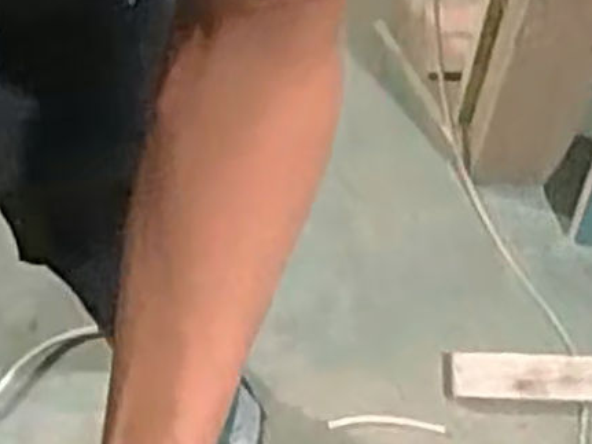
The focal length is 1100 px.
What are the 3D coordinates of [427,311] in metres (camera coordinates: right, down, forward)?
(0.167, 0.115, 1.403)

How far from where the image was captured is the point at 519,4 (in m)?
1.180

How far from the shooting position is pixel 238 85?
0.422 metres

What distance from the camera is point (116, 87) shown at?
2.306 feet

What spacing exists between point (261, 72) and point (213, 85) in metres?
0.020

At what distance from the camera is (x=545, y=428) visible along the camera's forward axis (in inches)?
52.16

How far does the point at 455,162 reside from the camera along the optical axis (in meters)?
1.504

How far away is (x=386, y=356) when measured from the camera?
4.515ft

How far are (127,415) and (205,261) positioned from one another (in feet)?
0.236

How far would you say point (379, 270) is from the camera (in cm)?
141.8

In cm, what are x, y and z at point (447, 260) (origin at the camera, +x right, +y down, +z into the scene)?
(19.7, 5.2, 144.5)

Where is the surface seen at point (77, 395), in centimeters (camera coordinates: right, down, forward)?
(-27.4, 21.7, 135.2)

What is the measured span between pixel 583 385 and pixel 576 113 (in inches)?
12.87

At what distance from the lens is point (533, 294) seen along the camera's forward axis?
143.1cm

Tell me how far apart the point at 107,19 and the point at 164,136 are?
10.63 inches

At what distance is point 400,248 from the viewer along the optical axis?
4.707 feet
